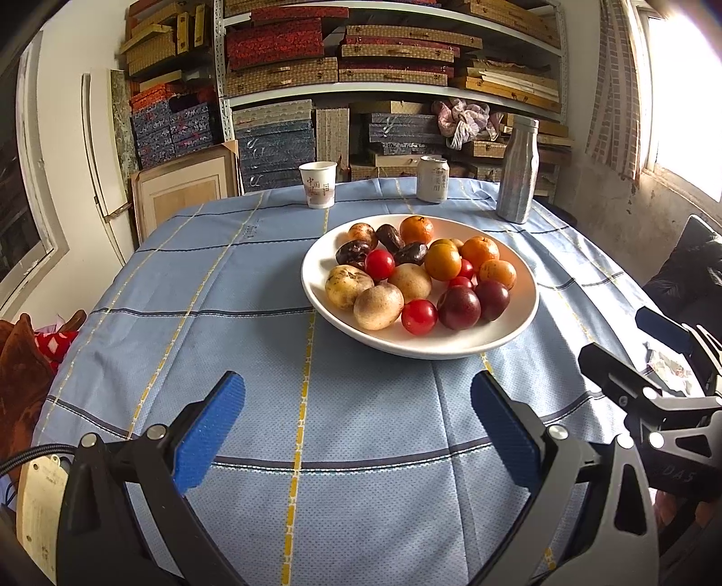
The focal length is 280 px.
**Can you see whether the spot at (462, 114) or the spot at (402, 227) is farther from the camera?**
The spot at (462, 114)

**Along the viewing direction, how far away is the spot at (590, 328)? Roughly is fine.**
Approximately 239 mm

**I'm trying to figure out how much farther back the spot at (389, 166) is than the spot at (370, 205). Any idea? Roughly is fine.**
Approximately 748 mm

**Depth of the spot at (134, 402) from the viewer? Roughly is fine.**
Approximately 185 mm

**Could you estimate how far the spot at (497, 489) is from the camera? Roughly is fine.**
Approximately 135 mm

